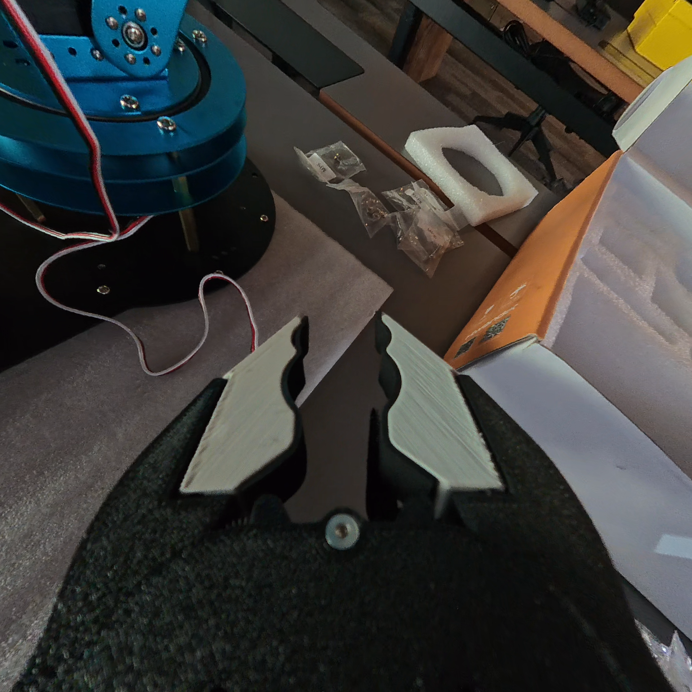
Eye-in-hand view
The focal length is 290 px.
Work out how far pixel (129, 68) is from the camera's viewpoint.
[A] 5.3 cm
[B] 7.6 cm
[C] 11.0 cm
C
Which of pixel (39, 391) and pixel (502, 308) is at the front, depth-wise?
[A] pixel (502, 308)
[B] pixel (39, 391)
B
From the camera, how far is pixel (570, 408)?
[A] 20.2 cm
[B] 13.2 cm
B
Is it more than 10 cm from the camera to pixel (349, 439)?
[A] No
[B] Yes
B
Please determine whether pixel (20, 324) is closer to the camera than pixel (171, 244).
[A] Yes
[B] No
A
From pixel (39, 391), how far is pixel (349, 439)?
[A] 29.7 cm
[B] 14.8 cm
B
